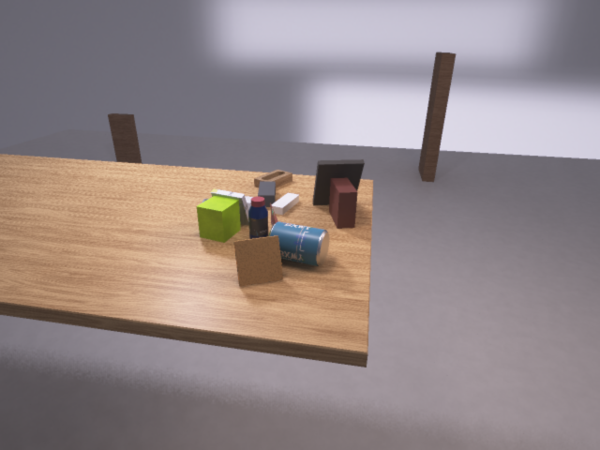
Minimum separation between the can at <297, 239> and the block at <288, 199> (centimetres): 17.1cm
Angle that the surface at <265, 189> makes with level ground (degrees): 0 deg
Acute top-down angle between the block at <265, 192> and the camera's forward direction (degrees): 3 deg
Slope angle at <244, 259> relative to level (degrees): 65 deg
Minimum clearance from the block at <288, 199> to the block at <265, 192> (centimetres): 0.8cm
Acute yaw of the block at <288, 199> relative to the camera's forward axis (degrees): 24 deg
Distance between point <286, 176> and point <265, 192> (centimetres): 17.8cm
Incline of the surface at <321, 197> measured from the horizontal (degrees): 65 deg
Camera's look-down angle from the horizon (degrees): 26 deg
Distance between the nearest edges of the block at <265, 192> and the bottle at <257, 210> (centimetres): 15.6cm
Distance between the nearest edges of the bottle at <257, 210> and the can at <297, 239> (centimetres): 4.7cm
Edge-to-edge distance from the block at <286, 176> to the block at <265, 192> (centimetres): 1.0cm
